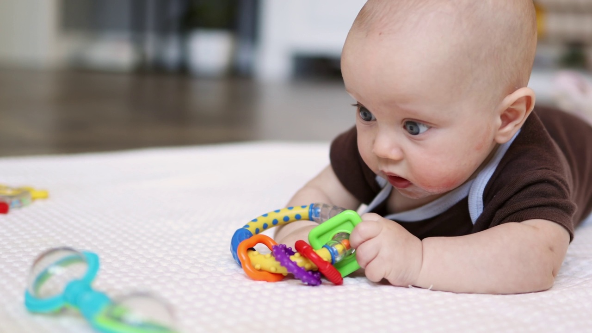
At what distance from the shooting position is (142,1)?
391 centimetres

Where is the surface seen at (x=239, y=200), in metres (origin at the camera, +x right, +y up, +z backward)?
(-0.09, -0.05, -0.96)

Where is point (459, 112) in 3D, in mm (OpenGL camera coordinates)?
(153, 51, -591)

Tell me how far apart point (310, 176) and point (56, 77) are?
2223mm

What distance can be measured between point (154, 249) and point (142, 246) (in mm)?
20

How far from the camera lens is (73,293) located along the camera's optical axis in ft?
1.51

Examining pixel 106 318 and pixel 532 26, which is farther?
pixel 532 26

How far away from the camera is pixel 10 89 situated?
7.86 feet

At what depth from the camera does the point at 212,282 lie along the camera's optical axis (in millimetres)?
582

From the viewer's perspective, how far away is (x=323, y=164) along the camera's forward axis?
1296mm

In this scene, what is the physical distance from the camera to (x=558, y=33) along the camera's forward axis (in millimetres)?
3100

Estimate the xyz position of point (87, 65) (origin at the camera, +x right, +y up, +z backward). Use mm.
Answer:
(-1265, 612, -3805)

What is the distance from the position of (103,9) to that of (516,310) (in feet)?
12.4

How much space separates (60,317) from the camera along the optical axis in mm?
481

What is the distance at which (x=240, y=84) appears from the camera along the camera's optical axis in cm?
325

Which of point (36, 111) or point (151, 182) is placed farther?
point (36, 111)

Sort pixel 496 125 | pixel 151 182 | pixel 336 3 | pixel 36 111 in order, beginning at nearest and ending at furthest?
1. pixel 496 125
2. pixel 151 182
3. pixel 36 111
4. pixel 336 3

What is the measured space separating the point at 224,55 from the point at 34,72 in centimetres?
113

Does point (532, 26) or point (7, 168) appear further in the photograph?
point (7, 168)

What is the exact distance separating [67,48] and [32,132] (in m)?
2.45

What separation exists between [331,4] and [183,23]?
3.07ft

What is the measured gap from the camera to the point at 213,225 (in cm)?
81

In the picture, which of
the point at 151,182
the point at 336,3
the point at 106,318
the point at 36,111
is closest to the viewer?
the point at 106,318
